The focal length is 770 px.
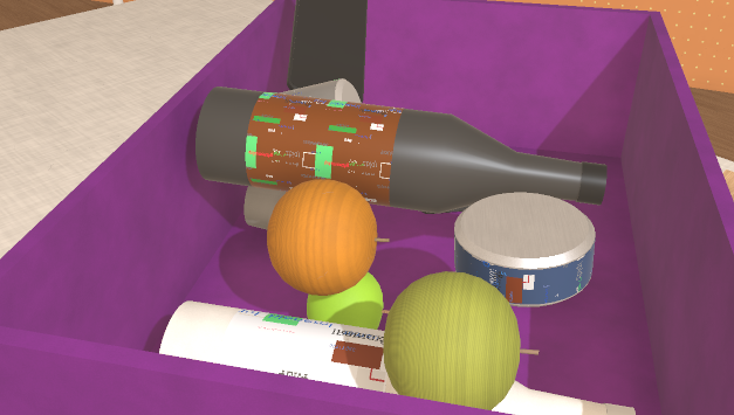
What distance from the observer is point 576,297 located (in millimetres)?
662

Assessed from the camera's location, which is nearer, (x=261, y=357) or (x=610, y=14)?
(x=261, y=357)

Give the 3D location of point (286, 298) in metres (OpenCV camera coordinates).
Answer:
(-0.069, 0.077, 0.654)

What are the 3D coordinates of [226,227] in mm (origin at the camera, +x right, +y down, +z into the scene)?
(-134, 19, 730)

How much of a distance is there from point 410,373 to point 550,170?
215mm

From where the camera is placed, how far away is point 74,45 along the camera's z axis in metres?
1.180

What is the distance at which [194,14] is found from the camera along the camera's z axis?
131.3 centimetres

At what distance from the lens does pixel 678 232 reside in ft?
1.846

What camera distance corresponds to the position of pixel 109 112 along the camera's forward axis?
97.0 centimetres

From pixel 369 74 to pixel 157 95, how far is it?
0.313 metres

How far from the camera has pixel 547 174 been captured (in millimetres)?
557

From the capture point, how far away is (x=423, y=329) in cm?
40.9

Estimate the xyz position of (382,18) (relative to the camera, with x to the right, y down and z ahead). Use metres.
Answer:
(0.017, -0.211, 0.848)

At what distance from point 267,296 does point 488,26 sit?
1.275 feet

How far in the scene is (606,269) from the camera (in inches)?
27.44

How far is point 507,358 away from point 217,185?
1.190 ft

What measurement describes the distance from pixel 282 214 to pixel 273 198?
174 millimetres

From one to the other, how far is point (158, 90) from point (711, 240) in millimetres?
764

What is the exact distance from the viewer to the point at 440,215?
76.9 centimetres
